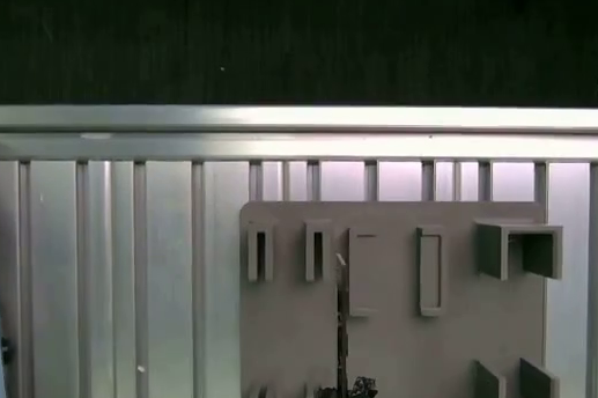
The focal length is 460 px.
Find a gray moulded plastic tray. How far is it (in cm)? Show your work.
Pixel: (445, 325)
Edges: (241, 333), (543, 333)
Span in pixels = 543 − 241 = 302 px
Real span ≈ 20.7 cm
Distance = focal length × real span ÷ span in pixels = 460 × 20.7 ÷ 302 = 31.5 cm
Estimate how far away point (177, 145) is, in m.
0.311
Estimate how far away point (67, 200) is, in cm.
31.0
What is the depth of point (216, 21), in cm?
111.6
